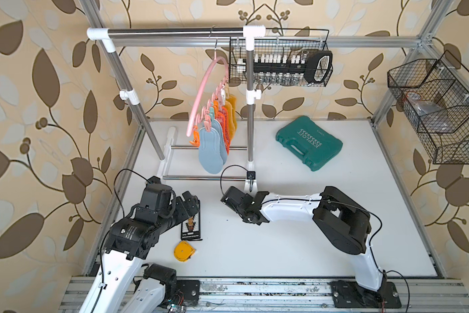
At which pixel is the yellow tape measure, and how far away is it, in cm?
(183, 251), 82.4 cm
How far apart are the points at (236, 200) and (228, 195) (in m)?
0.027
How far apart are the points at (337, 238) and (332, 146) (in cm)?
63.0
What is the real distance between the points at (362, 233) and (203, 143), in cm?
49.1
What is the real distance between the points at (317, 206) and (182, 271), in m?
0.548
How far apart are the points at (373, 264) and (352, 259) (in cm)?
5.7
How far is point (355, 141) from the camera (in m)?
1.134
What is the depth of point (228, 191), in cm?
73.4
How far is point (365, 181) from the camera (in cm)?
100.9
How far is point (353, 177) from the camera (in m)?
1.027
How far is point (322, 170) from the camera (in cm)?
104.1
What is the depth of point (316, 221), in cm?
50.7
